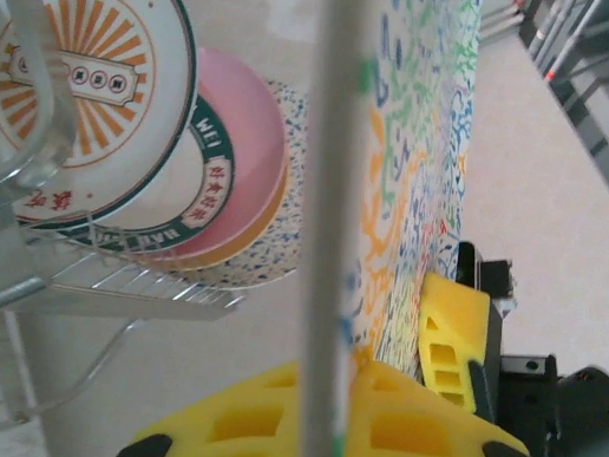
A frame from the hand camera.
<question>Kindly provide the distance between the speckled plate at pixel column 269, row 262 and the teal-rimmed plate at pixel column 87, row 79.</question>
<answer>Roughly 245 mm.</answer>
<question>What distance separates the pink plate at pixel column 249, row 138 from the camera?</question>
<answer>Roughly 417 mm.</answer>
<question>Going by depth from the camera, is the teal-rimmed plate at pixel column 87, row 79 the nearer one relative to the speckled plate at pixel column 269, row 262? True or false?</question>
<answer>True.</answer>
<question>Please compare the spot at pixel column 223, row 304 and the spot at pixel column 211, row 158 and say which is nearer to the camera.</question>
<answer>The spot at pixel column 211, row 158.</answer>
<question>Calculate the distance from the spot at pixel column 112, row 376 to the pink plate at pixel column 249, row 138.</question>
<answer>Roughly 525 mm.</answer>
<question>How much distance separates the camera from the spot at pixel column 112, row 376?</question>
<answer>Roughly 744 mm.</answer>
